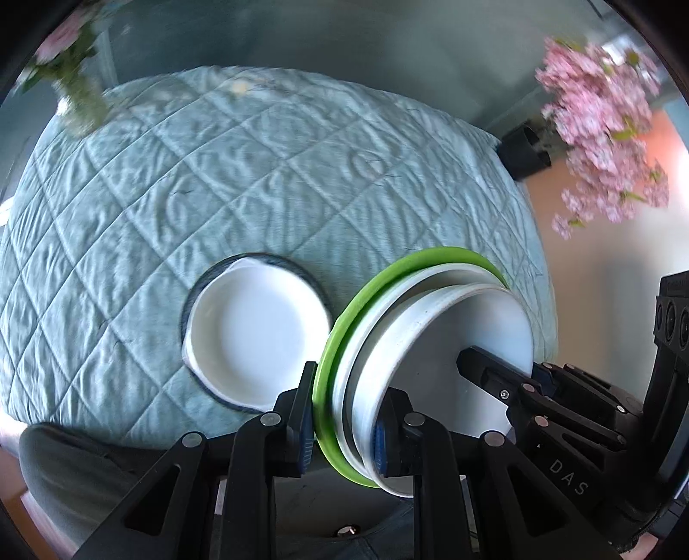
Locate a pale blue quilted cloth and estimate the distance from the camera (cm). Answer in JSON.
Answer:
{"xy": [258, 172], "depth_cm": 31.0}

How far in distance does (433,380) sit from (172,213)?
0.327 m

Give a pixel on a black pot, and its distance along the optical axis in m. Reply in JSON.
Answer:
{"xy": [525, 150], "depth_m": 0.448}

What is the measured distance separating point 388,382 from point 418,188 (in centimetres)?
39.5

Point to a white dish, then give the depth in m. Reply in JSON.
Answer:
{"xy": [258, 331], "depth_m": 0.277}

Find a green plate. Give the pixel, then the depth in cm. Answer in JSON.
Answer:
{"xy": [339, 340], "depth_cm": 9.5}

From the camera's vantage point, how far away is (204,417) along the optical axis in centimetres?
24.7

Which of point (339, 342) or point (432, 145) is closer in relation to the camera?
point (339, 342)

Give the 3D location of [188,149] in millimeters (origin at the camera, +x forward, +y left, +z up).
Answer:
(278, 217, 208)

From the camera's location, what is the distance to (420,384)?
14.0 cm

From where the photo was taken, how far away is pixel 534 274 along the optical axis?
1.579ft

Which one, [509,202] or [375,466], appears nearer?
[375,466]

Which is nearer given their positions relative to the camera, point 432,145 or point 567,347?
point 432,145

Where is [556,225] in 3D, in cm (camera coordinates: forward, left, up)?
(50.7, -55.1, 19.1)

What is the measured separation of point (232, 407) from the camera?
25.1 centimetres

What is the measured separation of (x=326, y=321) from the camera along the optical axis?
278mm

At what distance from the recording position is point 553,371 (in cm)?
12.1

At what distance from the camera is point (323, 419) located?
0.096m

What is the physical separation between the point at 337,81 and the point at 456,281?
18.95 inches

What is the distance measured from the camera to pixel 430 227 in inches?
15.54

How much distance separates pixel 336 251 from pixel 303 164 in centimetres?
13.6
